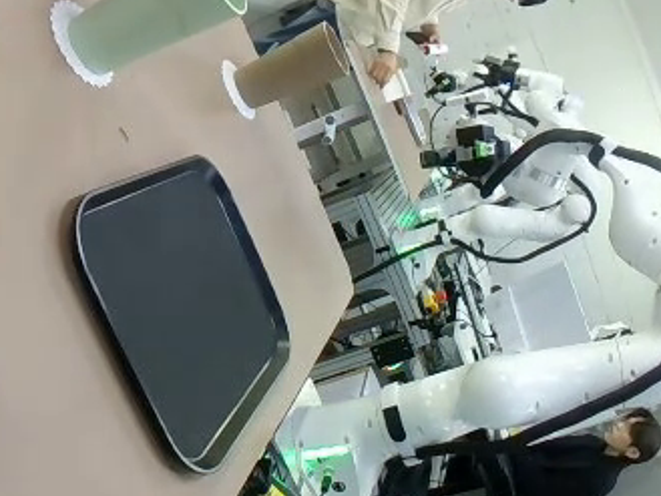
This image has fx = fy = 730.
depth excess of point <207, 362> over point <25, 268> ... 199mm
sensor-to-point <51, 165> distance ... 551mm
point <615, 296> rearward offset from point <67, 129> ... 4583mm
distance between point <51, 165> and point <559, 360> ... 792mm
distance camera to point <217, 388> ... 680mm
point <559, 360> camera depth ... 1052mm
